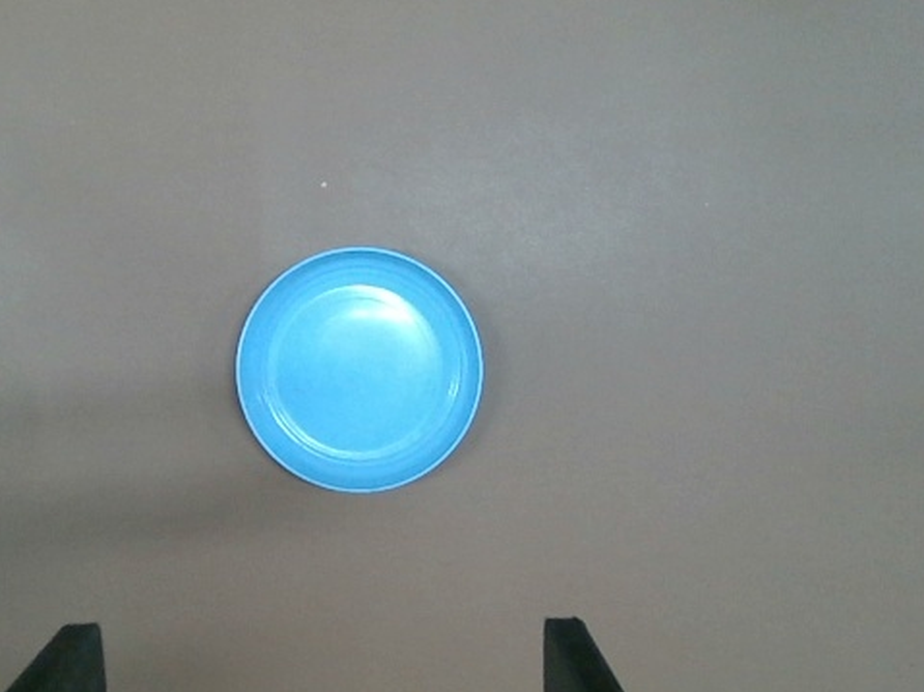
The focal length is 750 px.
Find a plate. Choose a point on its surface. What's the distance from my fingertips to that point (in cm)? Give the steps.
Where the fingertips would meet: pixel (324, 633), depth ≈ 16.4 cm
Plate: pixel (360, 368), depth ≈ 60.6 cm
Ahead = object depth − fingertip depth = 60.6 − 16.4 = 44.2 cm
Right of the fingertips ≈ 0.0 cm
Down from the fingertips ≈ -5.4 cm
Straight-line distance = √(ahead² + right² + down²) = √(44.2² + 0.0² + (-5.4)²) = 44.5 cm
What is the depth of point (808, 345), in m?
0.616
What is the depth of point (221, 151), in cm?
60.3
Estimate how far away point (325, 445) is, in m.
0.611
